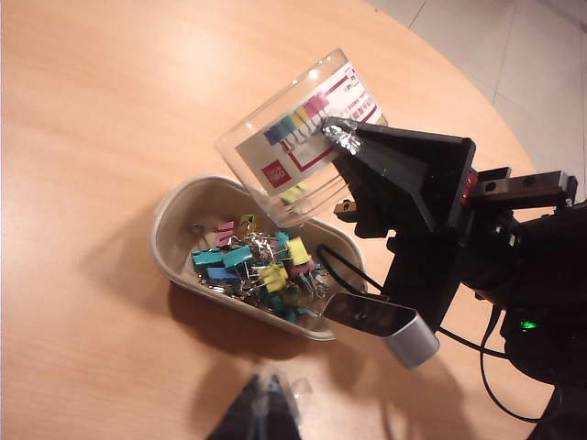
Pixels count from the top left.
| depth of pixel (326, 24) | 0.674 metres. |
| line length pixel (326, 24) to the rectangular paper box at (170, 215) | 0.472 metres. |
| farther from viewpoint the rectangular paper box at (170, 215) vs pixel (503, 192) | The rectangular paper box at (170, 215). |
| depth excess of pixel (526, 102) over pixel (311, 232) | 1.950 metres. |
